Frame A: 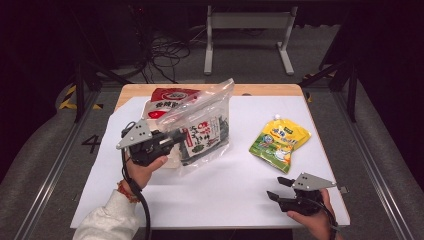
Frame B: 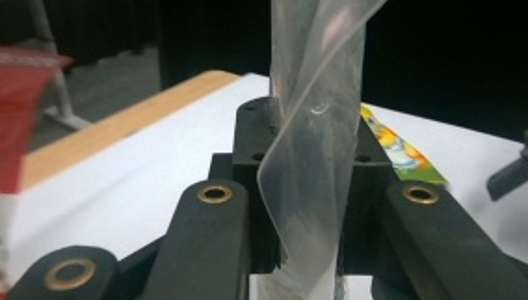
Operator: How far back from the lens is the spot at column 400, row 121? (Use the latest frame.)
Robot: 55.2 cm
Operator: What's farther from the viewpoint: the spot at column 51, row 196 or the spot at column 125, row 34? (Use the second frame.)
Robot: the spot at column 125, row 34
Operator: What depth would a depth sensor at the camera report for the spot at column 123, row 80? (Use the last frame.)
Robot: 234.1 cm
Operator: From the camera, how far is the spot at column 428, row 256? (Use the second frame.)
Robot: 6.1 cm
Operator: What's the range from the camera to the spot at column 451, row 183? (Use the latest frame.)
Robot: 43.3 cm
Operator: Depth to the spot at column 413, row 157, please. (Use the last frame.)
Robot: 42.0 cm
